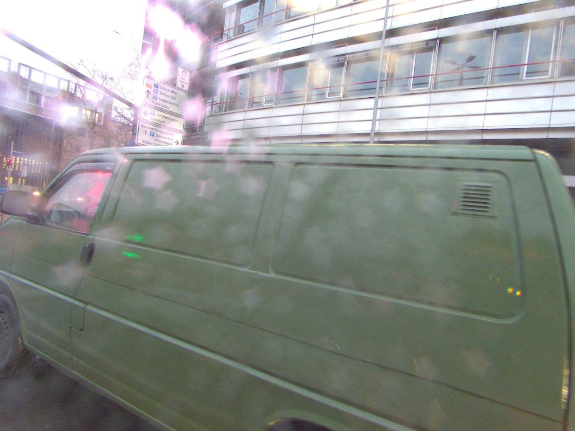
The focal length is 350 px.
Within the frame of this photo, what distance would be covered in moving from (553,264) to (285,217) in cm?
95

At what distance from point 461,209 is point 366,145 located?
0.53 meters

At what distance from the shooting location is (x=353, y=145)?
1650 millimetres

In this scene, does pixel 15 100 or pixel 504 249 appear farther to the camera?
pixel 15 100

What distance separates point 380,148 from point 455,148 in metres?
0.30

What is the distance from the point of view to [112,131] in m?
15.3

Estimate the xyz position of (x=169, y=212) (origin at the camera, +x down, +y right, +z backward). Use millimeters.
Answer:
(-19, -680, -2032)

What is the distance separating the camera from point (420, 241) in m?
1.31

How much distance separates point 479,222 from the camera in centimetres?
118

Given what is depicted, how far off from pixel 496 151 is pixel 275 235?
3.16ft

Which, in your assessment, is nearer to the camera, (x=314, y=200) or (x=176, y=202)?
(x=314, y=200)

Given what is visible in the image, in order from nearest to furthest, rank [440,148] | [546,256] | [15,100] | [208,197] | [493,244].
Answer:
[546,256], [493,244], [440,148], [208,197], [15,100]

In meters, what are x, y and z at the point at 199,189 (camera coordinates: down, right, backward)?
(-0.14, -0.50, -2.01)

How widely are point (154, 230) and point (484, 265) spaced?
1.64 meters

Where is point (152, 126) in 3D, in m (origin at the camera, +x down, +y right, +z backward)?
(-3.79, -5.99, -15.81)

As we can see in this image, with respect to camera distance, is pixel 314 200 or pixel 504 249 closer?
pixel 504 249

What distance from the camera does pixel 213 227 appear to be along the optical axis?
169 centimetres

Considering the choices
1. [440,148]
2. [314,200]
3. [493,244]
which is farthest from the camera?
[314,200]

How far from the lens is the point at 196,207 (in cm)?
190

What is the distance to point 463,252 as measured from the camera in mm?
1165

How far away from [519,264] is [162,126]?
1679 cm

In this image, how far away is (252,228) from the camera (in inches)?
61.2

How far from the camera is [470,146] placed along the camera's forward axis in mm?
1402
